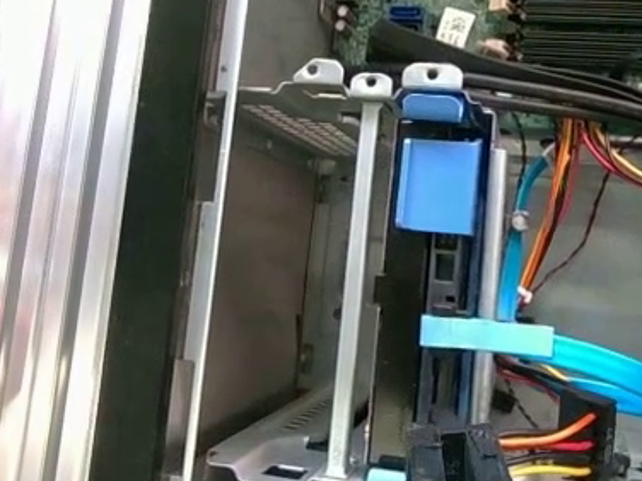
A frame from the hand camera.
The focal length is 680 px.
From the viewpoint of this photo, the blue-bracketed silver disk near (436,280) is 19.4 cm away.
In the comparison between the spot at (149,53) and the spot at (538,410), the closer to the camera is the spot at (149,53).
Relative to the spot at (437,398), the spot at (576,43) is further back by 11.1 cm.
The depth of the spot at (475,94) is 25.3 cm.
